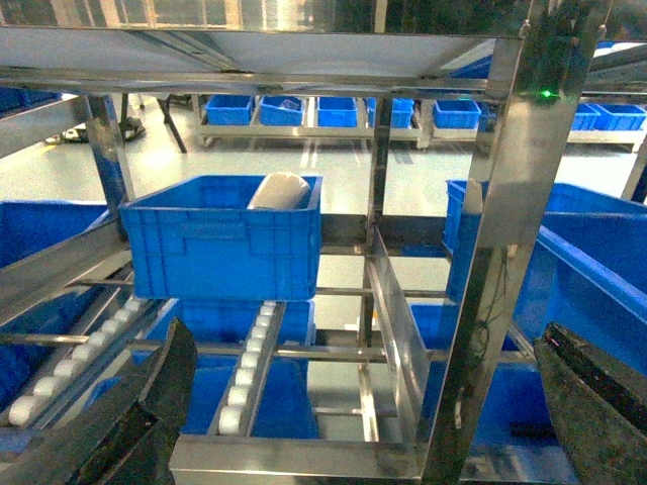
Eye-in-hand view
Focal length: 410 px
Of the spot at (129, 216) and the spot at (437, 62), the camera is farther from the spot at (129, 216).
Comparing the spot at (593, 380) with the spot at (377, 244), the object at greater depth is the spot at (377, 244).
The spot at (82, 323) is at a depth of 100.6 cm.
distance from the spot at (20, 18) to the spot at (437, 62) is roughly 28.2 cm
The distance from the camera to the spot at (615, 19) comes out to 19.8 cm.
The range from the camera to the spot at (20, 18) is 20.1 cm.
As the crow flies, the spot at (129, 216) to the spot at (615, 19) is 65.6 cm.
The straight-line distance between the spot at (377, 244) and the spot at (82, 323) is 76.1 cm.
